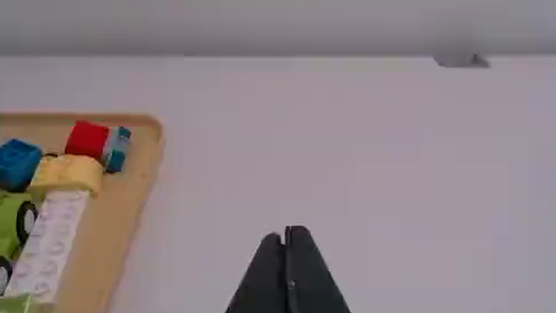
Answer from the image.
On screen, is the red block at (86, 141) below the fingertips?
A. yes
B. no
B
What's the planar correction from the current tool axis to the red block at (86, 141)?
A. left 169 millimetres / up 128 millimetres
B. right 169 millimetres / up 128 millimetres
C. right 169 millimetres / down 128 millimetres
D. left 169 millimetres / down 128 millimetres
D
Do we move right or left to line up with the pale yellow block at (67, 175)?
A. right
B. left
B
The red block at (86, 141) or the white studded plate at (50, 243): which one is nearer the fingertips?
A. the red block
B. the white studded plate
B
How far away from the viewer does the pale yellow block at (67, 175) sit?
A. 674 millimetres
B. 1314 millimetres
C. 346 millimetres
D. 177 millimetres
C
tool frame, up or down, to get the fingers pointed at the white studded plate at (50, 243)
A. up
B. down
B
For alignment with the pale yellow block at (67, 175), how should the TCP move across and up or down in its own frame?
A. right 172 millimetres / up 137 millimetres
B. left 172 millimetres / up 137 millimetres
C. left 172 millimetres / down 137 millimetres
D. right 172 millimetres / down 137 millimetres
C
